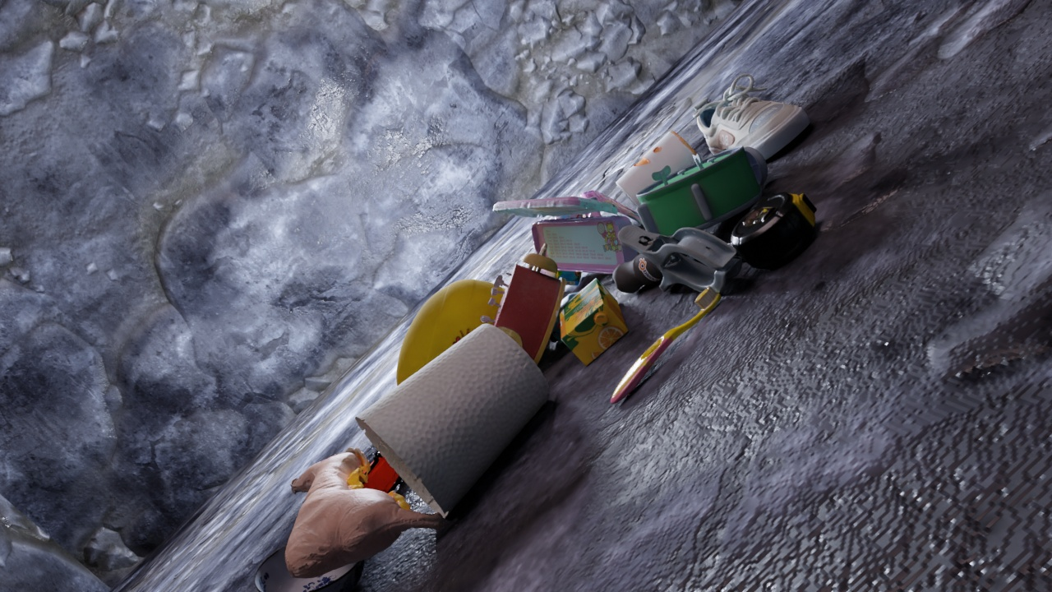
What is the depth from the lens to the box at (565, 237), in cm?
99.8
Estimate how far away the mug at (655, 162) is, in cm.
105.8
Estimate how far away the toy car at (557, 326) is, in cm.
96.8
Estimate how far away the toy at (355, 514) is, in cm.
81.7
